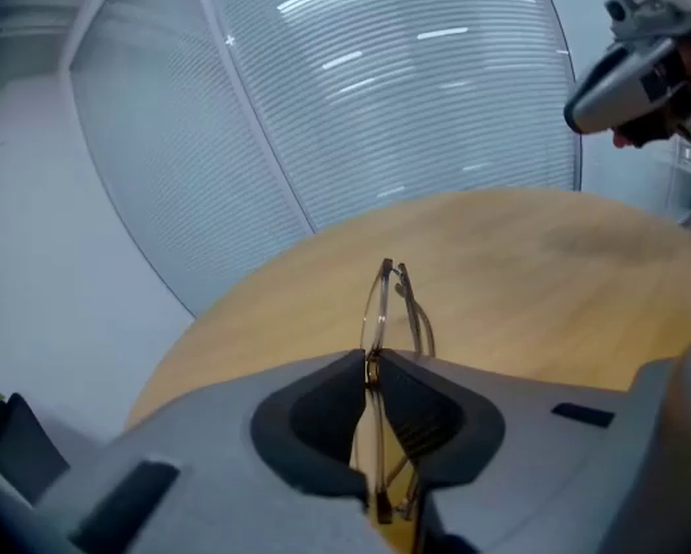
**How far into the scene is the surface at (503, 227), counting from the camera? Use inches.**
about 9.9 inches

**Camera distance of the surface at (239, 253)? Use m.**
about 0.847 meters

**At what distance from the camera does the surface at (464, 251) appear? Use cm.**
about 25.3 centimeters

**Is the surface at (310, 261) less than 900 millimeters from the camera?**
yep

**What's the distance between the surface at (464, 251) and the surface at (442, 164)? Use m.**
about 0.442 meters

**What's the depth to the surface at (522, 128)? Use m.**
about 0.390 meters

